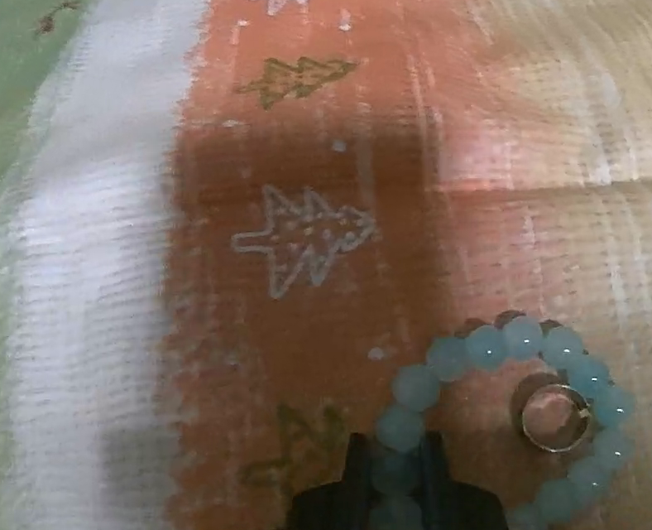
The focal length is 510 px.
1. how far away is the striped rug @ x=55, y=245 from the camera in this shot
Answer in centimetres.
~16.0 centimetres
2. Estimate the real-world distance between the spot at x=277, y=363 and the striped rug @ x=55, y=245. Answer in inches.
~3.7 inches
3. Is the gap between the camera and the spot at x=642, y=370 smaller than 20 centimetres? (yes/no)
yes
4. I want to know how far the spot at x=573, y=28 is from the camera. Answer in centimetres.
~16.8 centimetres
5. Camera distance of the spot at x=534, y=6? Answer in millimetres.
~176 millimetres
